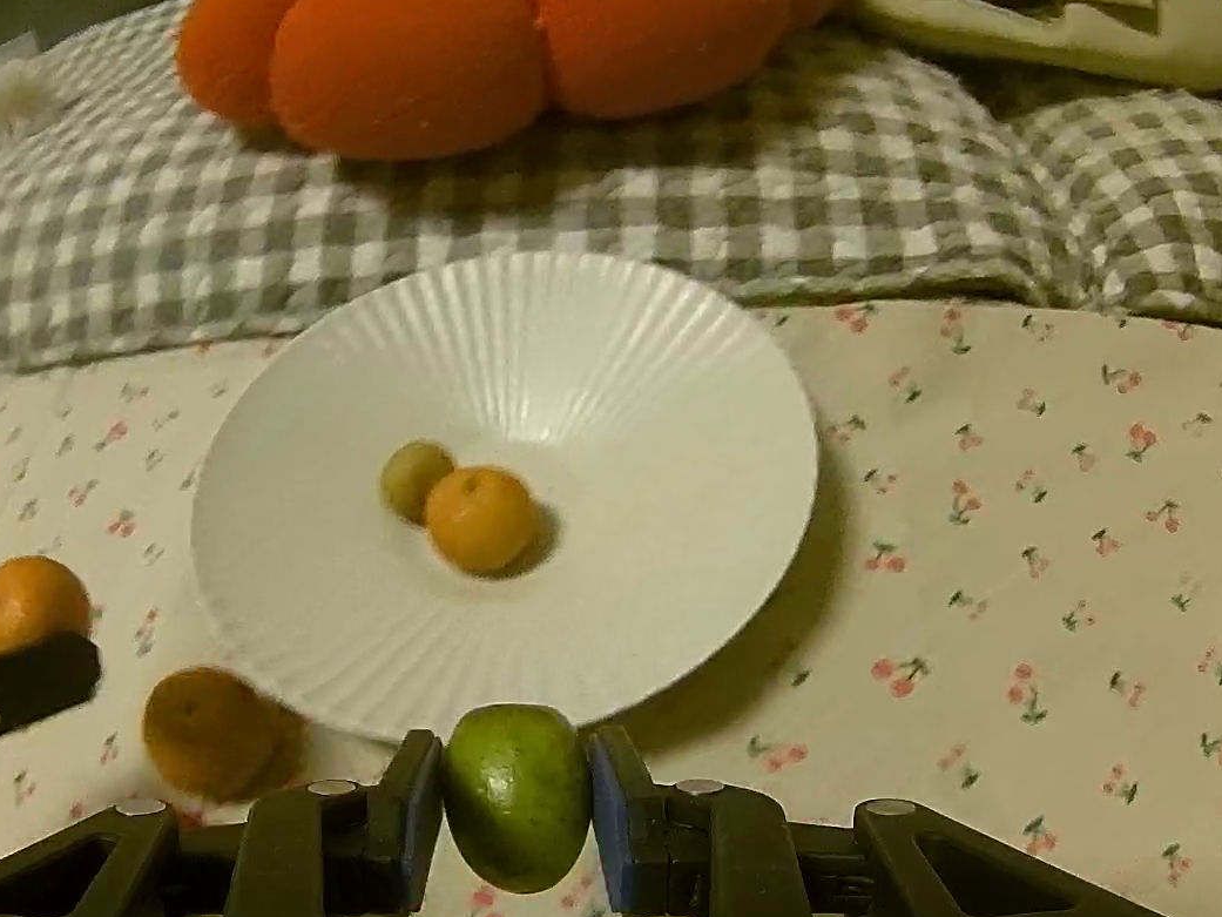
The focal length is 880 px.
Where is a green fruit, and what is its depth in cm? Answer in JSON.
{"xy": [518, 794], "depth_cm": 12.7}
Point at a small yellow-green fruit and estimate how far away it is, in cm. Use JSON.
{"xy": [412, 477], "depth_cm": 30.7}
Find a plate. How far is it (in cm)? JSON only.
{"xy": [639, 385], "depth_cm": 32.5}
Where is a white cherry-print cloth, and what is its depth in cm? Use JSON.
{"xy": [1108, 573], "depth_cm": 25.8}
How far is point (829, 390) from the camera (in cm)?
32.9
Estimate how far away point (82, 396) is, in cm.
42.2
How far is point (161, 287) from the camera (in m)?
0.41
